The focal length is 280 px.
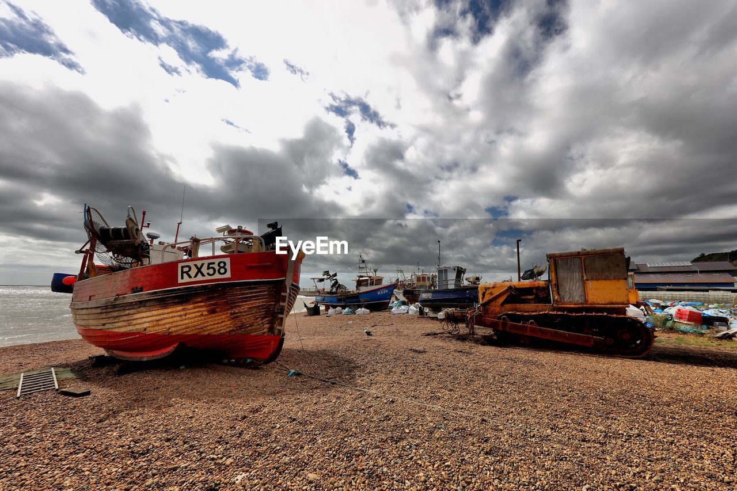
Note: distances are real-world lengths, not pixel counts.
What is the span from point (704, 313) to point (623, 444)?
695 inches

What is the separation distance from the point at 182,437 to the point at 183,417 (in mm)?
712

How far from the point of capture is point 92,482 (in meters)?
3.00

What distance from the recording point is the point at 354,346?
406 inches

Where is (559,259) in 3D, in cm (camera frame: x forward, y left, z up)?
(966, -653, -47)

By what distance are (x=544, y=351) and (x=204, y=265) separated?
413 inches

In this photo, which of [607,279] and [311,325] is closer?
[607,279]

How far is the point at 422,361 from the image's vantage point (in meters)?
7.85

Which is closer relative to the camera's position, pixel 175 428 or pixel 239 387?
pixel 175 428

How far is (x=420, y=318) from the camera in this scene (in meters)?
19.5

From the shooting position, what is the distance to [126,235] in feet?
27.6

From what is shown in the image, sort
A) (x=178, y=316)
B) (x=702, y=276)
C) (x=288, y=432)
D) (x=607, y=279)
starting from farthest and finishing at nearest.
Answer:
(x=702, y=276)
(x=607, y=279)
(x=178, y=316)
(x=288, y=432)

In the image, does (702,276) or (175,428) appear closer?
(175,428)

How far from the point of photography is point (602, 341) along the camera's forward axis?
28.2 feet

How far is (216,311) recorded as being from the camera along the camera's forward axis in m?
7.04

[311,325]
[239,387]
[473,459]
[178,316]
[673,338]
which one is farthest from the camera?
[311,325]

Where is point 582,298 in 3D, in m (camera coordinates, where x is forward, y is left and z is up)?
(9.20, -6.96, -1.72)

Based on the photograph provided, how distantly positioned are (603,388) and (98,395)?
33.0ft

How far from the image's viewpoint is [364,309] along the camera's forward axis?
2467 centimetres

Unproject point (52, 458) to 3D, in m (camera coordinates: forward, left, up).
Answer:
(3.44, 3.84, -2.59)

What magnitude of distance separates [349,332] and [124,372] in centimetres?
936

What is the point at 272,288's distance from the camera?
7387mm

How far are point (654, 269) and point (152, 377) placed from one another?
7279cm
